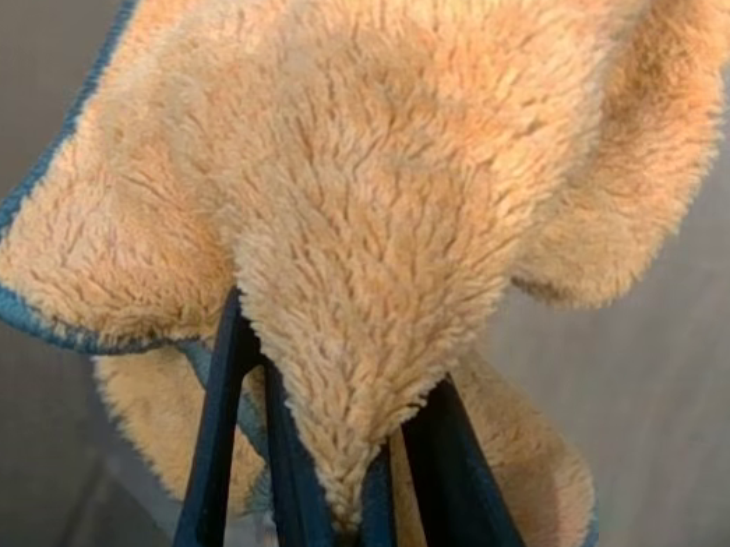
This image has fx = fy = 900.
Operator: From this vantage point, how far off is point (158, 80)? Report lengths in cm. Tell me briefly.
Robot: Along the camera's viewing axis, point (158, 80) is 12.0 cm out.
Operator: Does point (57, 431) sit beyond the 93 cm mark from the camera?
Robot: no
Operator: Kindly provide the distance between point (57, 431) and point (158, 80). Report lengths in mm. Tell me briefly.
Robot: The estimated distance from point (158, 80) to point (57, 431) is 390 mm.
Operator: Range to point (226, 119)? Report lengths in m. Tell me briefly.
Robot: From the viewpoint of this photo, point (226, 119) is 0.109 m away.
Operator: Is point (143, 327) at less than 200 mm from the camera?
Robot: yes
